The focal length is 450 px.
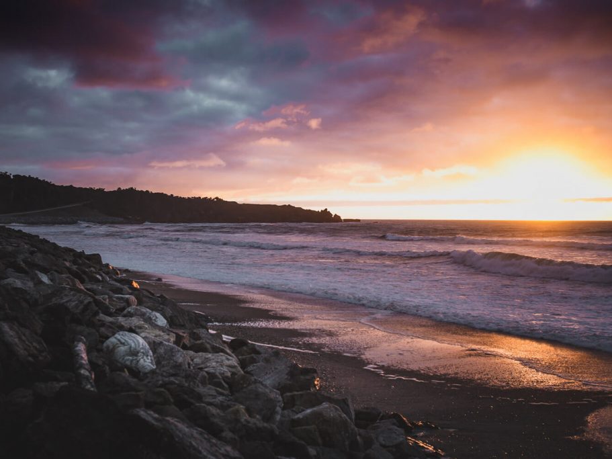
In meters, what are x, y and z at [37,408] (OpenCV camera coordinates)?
(-1.39, 0.93, 2.32)

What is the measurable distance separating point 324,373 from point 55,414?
11.5 ft

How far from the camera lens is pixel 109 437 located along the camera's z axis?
2082 millimetres

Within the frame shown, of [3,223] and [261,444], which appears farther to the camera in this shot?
[3,223]

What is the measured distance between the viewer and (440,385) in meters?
4.93

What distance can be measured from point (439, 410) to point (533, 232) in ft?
202

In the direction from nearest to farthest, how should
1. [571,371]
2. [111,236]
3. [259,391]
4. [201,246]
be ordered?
[259,391]
[571,371]
[201,246]
[111,236]

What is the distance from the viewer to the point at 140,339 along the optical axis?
334 centimetres

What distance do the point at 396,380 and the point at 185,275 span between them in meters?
12.1

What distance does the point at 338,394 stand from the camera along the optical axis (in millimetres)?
4585

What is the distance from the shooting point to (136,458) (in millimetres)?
2092

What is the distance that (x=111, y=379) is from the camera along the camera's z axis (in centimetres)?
268

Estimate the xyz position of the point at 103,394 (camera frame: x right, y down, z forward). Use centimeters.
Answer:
(-99, 81, 219)

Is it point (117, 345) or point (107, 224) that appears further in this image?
point (107, 224)

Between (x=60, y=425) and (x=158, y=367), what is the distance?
3.63 ft

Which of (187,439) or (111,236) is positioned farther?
(111,236)

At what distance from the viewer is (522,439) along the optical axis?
362cm

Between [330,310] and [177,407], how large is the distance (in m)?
7.04

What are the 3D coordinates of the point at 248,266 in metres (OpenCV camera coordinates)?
(-2.35, 1.52, 18.44)

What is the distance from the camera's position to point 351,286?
41.7 feet

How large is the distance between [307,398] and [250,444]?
3.40 feet

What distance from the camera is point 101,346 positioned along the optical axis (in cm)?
317

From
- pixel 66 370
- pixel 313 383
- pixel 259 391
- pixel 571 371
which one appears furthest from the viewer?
pixel 571 371
